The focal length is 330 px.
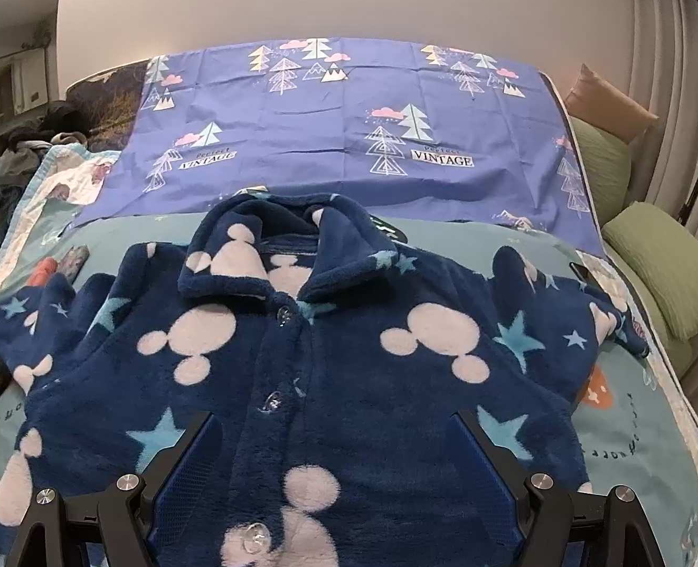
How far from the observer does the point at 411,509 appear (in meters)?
0.138

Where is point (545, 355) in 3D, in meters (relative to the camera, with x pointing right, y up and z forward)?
(0.166, -0.054, 0.233)

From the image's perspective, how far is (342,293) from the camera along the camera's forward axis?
0.290 meters

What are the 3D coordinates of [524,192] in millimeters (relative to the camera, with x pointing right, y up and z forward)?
(452, 248, 736)

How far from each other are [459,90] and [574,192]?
460mm

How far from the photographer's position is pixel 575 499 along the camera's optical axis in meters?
0.057

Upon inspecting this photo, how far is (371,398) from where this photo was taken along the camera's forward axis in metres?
0.204

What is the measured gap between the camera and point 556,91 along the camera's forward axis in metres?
0.865

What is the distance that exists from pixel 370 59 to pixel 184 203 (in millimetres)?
747

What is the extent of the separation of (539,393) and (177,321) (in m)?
0.299

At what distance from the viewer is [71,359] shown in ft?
0.649

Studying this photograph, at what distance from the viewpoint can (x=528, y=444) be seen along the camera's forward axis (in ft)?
0.562

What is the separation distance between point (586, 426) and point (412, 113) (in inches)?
33.55

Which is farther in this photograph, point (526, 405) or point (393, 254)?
point (393, 254)

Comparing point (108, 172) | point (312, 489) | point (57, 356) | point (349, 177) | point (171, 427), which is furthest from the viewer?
point (108, 172)

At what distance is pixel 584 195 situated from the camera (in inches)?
30.38

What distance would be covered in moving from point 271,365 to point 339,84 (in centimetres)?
91.5

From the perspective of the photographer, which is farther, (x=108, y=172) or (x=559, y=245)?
(x=108, y=172)

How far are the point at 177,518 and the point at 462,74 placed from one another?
3.918 feet

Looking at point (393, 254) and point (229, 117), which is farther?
point (229, 117)

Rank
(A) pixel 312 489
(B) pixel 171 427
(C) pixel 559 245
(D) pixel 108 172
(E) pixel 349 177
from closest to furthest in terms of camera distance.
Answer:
(A) pixel 312 489
(B) pixel 171 427
(C) pixel 559 245
(E) pixel 349 177
(D) pixel 108 172

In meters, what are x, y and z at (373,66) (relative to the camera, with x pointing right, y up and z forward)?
(0.085, 0.699, 0.872)

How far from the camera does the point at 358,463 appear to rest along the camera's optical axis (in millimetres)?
160
